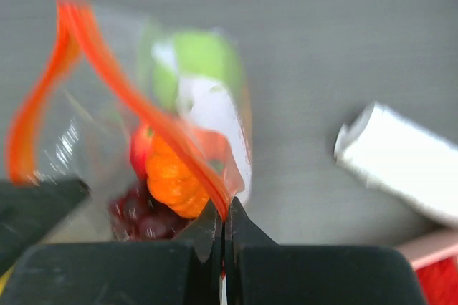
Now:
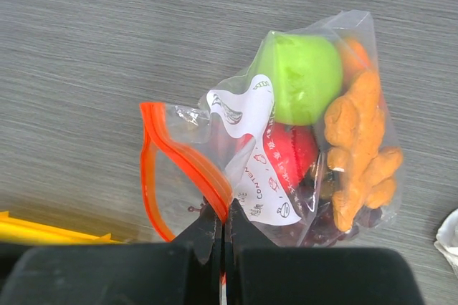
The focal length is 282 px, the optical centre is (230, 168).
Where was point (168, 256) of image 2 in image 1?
on the gripper
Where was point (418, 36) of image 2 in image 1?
[264, 13]
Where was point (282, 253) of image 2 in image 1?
on the gripper
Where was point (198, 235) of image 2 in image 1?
on the gripper
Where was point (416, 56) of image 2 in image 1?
[269, 26]
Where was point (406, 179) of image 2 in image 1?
[297, 117]
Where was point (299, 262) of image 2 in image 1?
on the gripper
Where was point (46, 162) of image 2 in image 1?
out of view
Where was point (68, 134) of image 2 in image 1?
out of view
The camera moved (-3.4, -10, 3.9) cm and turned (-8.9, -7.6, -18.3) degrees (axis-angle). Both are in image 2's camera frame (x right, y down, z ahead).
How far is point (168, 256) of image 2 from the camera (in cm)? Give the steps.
In image 1: it moves with the camera, so can't triangulate
Estimated depth ≈ 3.5 cm
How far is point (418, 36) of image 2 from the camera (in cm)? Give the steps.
In image 1: (264, 13)
Lens distortion: small
Corrected for the turn = (264, 13) rotated by (8.9, 7.6, 18.3) degrees = (370, -28)
Parallax in y = -28 − 36 = -64 px
Pixels from centre = -28 − 168 = -196 px
Depth = (focal length × move down − pixels from centre × move ahead) / parallax = (282 × (-10) − (-196) × 3.9) / (-64) = (-2820 − (-764.4)) / (-64) = -2055.6 / (-64) = 32.1 cm
